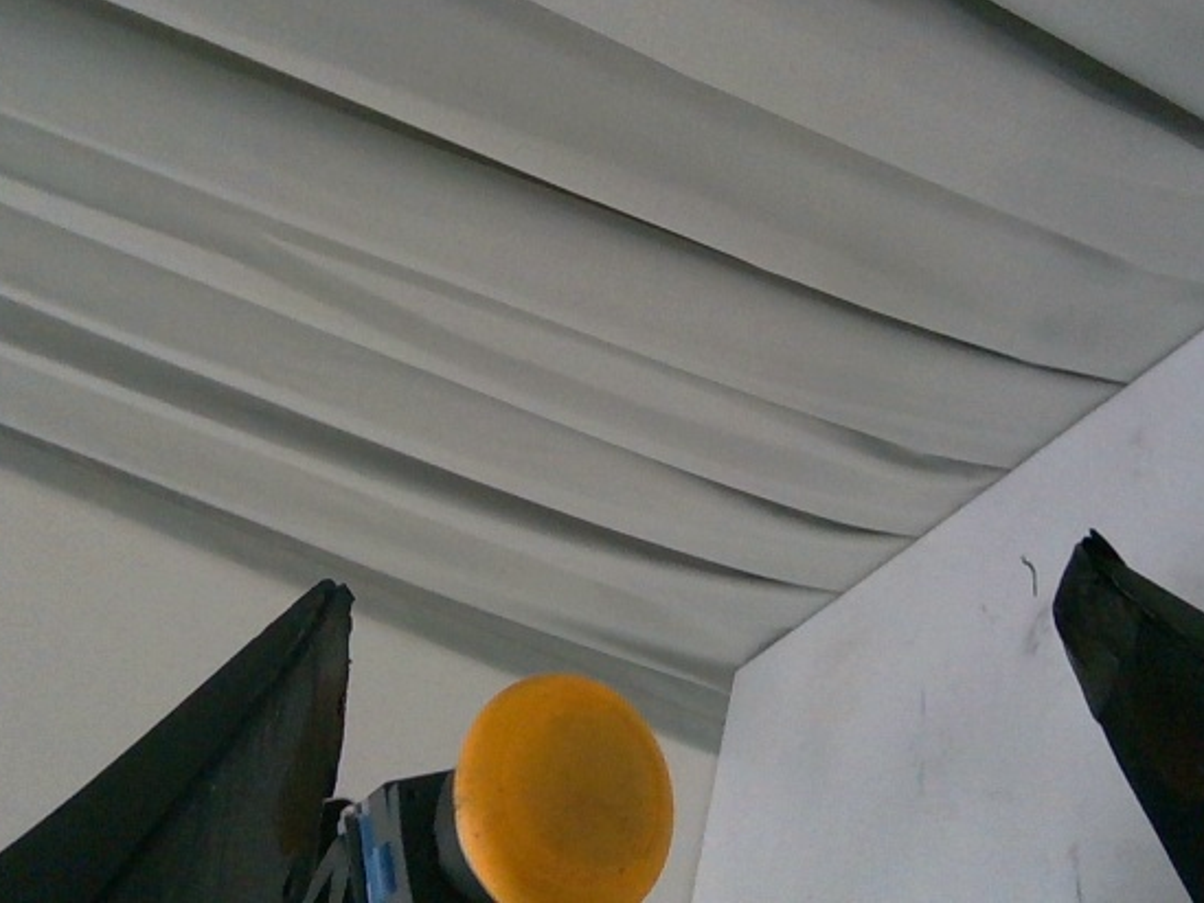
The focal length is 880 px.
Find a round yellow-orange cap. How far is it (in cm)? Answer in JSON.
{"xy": [562, 783], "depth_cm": 13.2}
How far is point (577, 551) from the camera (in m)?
0.773
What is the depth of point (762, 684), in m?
0.866
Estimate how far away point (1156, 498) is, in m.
0.460
